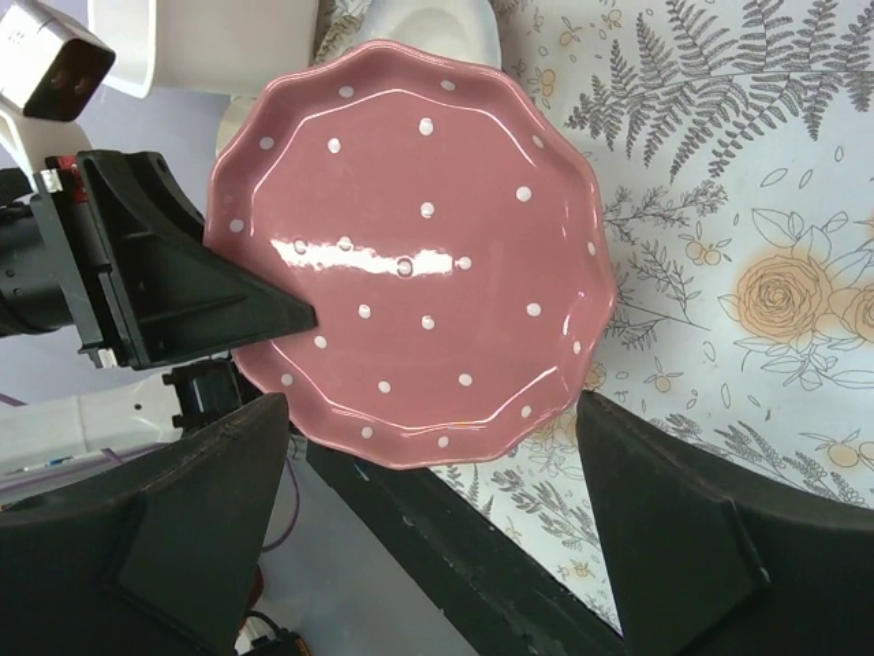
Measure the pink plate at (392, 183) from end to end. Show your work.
True size ~ 18.9 cm
Edge pixels: (359, 49), (463, 461)
Apparent size = sqrt((463 - 359)**2 + (461 - 49)**2) = 425 px
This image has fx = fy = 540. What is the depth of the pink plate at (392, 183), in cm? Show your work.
Depth = focal length * true size / apparent size = 540 * 18.9 / 425 = 24.0 cm
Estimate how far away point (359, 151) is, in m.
0.242
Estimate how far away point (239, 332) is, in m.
0.265
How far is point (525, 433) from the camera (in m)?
0.250
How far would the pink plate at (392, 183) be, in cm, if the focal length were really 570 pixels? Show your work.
Depth = focal length * true size / apparent size = 570 * 18.9 / 425 = 25.3 cm
